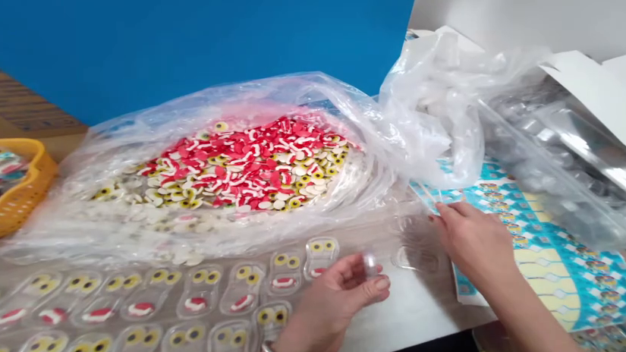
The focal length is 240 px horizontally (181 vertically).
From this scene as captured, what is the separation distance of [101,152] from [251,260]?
36.7 cm

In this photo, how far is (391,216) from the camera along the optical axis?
427mm

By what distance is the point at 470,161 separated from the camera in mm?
441

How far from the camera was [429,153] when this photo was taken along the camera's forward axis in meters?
0.32

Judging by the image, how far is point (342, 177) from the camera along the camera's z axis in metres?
0.43

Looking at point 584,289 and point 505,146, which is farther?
point 505,146

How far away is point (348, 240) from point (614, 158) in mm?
514

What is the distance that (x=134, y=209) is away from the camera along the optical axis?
1.539ft

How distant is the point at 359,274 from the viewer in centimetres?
34.6

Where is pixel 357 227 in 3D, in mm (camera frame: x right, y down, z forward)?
(82, 121, 428)

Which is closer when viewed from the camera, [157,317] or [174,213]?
[157,317]

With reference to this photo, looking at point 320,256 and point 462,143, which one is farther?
point 462,143

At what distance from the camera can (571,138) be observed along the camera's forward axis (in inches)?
13.46

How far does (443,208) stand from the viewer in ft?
1.05

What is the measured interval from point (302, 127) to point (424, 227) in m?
0.33

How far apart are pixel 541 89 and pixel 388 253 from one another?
57.8 centimetres

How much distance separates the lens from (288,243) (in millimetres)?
402

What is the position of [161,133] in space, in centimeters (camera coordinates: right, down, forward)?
(-22.8, -9.1, 41.2)

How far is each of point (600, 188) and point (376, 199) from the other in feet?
1.36

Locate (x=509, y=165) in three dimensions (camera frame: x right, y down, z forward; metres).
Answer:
(0.416, -0.027, 0.432)

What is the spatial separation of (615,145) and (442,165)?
30.3cm
